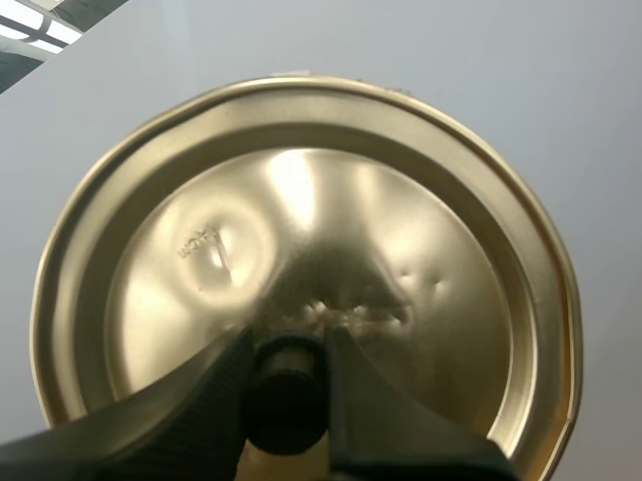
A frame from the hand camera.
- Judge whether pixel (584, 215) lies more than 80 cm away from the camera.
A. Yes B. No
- B
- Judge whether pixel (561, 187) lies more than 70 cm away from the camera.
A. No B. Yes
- A
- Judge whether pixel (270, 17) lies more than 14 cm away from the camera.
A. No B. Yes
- B
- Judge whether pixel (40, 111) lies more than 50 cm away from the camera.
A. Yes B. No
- B
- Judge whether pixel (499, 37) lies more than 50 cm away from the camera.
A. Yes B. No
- B
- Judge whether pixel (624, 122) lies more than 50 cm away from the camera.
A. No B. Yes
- A
